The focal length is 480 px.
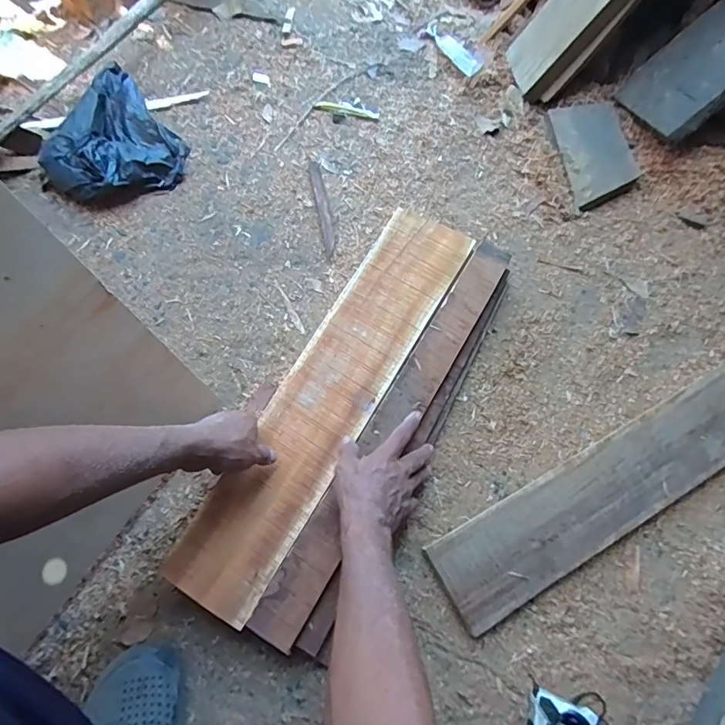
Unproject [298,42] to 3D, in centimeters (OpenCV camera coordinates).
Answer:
(-14.0, -69.6, 103.9)

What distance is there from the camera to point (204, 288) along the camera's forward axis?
77.7cm

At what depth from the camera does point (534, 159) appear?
2.996 feet

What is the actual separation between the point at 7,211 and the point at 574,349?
0.740 metres

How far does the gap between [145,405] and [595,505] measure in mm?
594

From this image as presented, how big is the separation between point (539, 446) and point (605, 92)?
75.6 cm

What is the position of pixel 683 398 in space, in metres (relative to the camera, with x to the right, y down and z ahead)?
(0.485, 0.054, 0.722)

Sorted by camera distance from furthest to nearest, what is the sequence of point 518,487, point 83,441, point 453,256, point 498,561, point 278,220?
point 278,220 → point 453,256 → point 518,487 → point 498,561 → point 83,441

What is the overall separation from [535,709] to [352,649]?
0.316 meters

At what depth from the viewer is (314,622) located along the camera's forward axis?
0.553 metres

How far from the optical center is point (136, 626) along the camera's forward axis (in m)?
0.582

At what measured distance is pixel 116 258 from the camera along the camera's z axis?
0.793m

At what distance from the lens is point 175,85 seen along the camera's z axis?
964 mm

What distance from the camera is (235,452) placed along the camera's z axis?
498mm

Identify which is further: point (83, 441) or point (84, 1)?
point (84, 1)

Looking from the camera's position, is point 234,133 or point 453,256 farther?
point 234,133

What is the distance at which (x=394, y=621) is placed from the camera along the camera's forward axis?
0.404m

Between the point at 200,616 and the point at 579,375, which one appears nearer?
the point at 200,616

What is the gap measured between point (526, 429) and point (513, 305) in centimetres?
21.0

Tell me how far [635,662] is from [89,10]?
1.500 metres

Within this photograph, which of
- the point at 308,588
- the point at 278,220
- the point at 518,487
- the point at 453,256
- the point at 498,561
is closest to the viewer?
the point at 308,588

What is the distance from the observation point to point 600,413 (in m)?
0.727

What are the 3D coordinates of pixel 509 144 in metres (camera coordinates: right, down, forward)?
(0.286, -0.425, 0.932)
